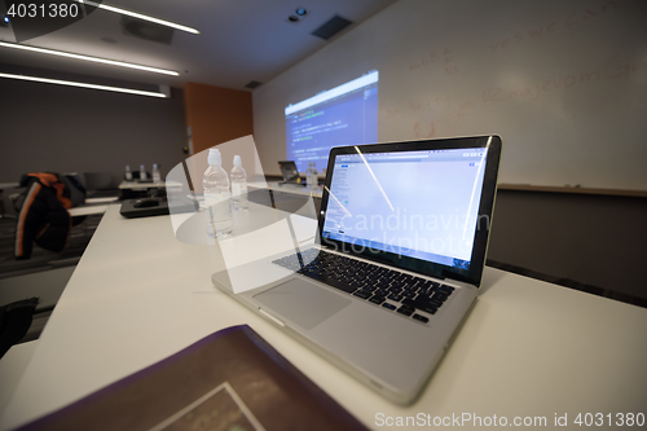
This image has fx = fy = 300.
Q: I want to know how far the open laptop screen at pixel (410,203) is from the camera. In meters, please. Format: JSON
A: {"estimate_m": 0.474}
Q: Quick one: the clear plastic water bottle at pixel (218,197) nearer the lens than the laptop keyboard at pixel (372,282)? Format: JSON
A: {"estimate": false}
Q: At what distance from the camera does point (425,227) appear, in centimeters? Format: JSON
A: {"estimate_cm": 45.4}
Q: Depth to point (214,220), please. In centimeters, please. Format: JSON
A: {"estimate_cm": 73.5}
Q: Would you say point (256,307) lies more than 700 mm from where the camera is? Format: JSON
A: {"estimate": false}
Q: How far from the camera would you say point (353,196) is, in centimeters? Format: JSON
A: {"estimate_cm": 54.3}
